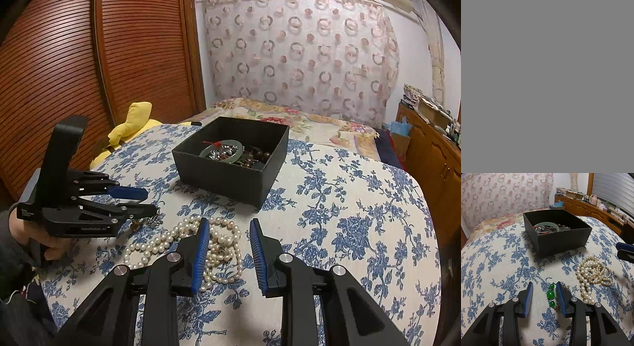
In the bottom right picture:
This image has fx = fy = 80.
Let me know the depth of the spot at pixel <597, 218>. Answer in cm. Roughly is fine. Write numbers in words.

one hundred six centimetres

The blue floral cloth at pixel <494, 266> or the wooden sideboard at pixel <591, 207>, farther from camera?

the wooden sideboard

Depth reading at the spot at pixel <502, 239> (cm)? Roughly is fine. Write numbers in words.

twenty centimetres

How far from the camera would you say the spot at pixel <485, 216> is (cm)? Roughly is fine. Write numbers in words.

one hundred twenty-seven centimetres

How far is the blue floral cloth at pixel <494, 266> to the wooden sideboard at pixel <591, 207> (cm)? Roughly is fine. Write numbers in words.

one hundred fifty-seven centimetres

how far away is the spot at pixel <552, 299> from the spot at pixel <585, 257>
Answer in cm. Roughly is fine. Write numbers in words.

eleven centimetres

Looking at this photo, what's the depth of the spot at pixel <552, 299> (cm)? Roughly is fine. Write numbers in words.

eleven centimetres

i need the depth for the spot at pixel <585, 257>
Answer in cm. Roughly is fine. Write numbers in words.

seventeen centimetres

